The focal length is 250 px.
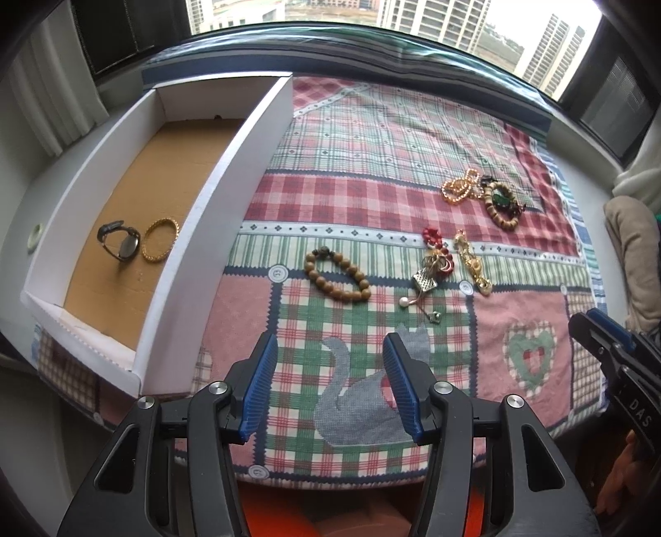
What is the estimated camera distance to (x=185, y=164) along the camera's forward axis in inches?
14.04

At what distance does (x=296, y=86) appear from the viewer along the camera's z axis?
455mm

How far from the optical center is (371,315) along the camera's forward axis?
0.935ft

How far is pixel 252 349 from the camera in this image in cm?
26.1

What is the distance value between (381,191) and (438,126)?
0.871 ft

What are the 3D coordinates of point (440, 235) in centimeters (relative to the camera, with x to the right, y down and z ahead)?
(15.5, -5.3, 32.8)

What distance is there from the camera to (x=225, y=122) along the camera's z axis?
40.4 cm

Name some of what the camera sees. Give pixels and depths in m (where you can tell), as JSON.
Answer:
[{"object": "gold bangle", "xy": [159, 244]}, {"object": "patchwork cloth", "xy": [372, 173], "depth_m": 0.365}, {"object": "white box", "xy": [215, 194], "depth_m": 0.225}, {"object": "dark watch", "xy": [120, 244], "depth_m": 0.294}, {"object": "gold bead chain", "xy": [458, 186]}, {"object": "wooden bead bracelet", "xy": [336, 274]}]

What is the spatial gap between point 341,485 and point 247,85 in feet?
1.948

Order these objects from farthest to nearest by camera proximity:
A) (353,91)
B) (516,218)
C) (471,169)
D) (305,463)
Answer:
(353,91), (471,169), (516,218), (305,463)

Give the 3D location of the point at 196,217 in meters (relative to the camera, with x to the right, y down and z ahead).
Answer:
(-0.122, -0.052, 0.209)

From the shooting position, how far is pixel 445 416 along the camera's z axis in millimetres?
62

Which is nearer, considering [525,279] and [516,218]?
[525,279]

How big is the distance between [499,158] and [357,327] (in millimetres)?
478

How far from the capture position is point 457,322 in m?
0.283

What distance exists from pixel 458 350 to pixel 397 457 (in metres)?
0.146

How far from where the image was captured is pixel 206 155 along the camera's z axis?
36.6 centimetres

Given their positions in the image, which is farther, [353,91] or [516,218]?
[353,91]
